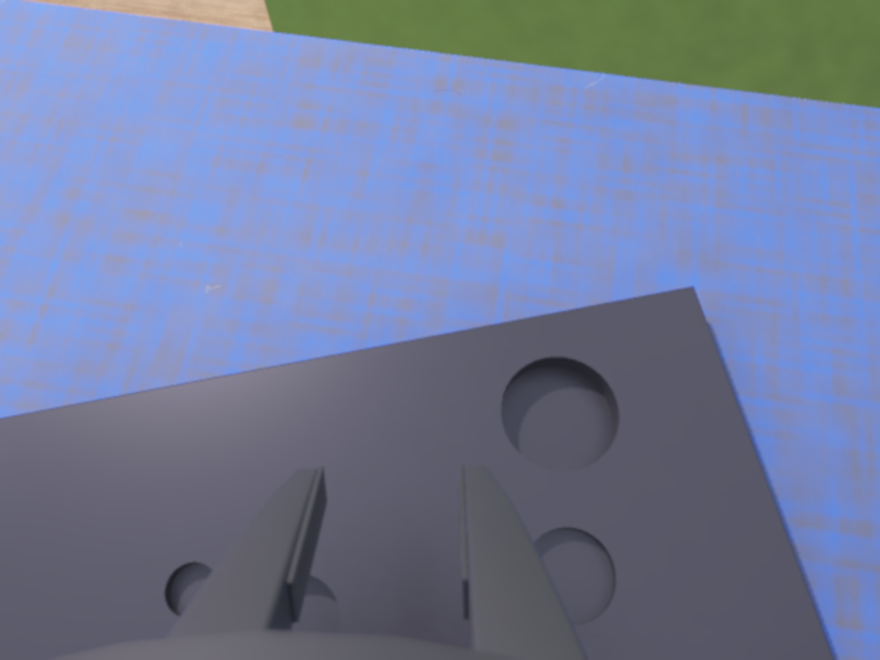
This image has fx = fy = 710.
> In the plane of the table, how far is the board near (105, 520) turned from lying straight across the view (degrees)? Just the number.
12
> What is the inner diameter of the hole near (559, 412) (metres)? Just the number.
0.032
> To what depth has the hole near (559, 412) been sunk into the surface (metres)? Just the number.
0.008
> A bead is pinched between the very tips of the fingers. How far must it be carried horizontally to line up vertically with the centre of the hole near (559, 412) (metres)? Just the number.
0.050
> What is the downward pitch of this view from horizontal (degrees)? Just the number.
68
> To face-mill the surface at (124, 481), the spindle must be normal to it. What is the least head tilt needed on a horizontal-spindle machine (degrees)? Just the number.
90
